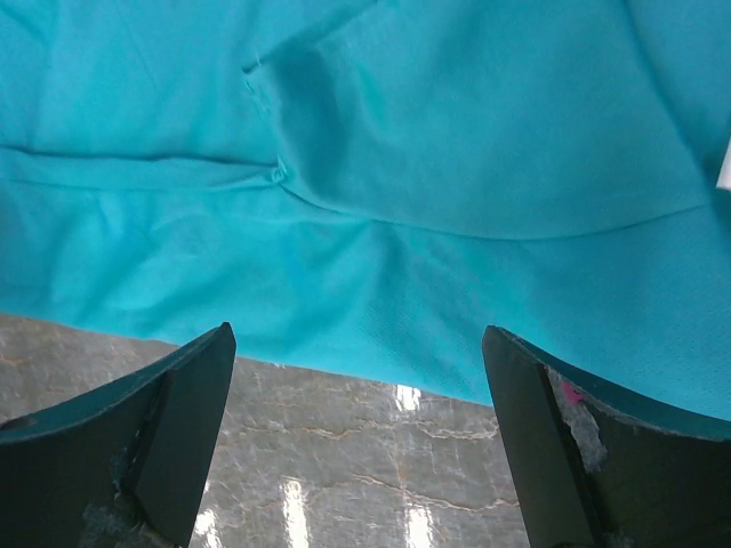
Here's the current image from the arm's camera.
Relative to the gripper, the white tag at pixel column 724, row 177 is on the right.
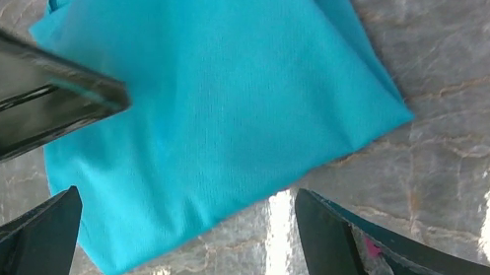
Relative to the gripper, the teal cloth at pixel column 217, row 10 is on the right.
